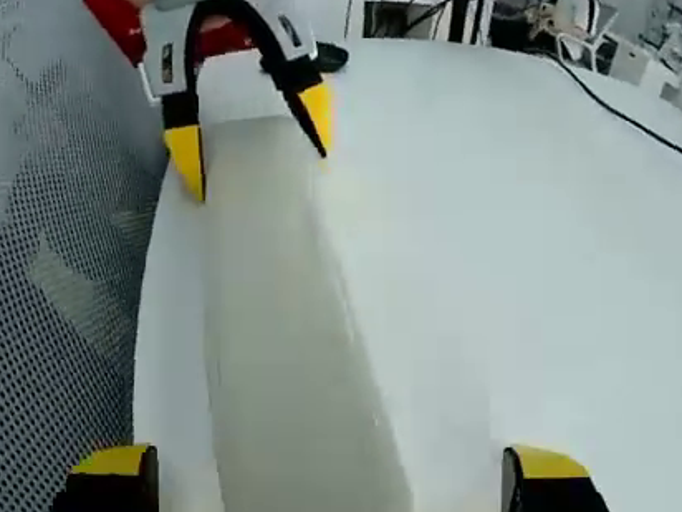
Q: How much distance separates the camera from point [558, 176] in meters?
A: 0.244 m
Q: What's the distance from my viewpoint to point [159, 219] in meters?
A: 0.206 m
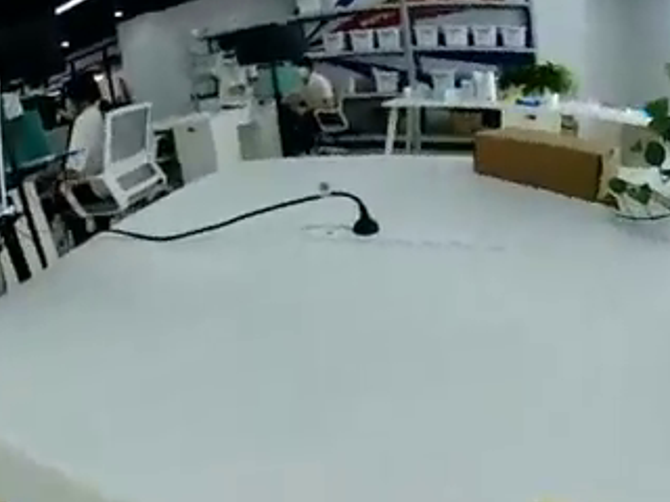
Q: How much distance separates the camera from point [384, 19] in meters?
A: 5.413 m
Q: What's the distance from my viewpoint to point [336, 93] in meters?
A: 5.316 m
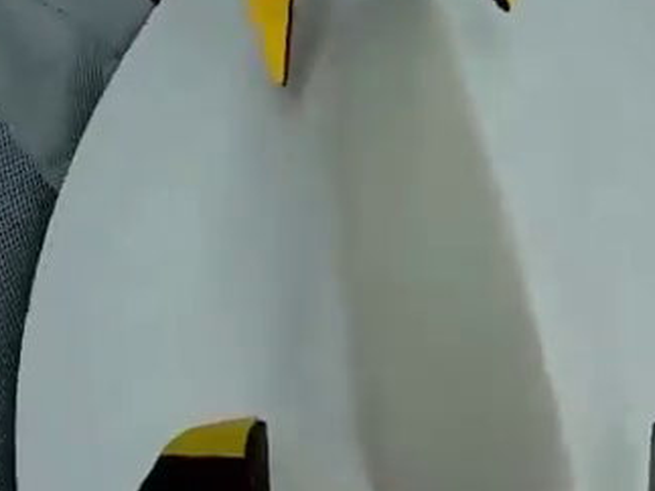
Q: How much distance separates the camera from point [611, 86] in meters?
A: 0.178 m
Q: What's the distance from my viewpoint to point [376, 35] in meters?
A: 0.225 m
